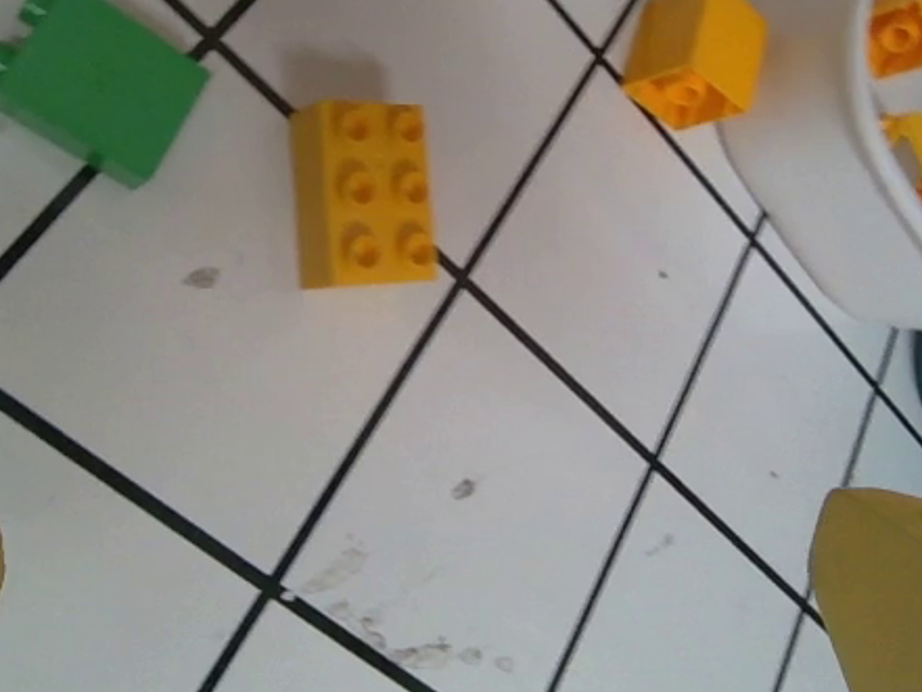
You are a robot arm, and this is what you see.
Query: If the wrist turned the camera toward the loose green brick at column 99, row 80, would it be turning right or left?
a: left
b: right
Result: a
Query: With zero at the image's left edge, would a horizontal ruler reading at the loose green brick at column 99, row 80 exceed one at the six-stud yellow brick at column 366, row 195?
a: yes
b: no
Result: b
Query: Suppose the image is a map with north at the bottom. Is the six-stud yellow brick at column 366, row 195 north of the loose green brick at column 99, row 80?
a: yes
b: no
Result: a
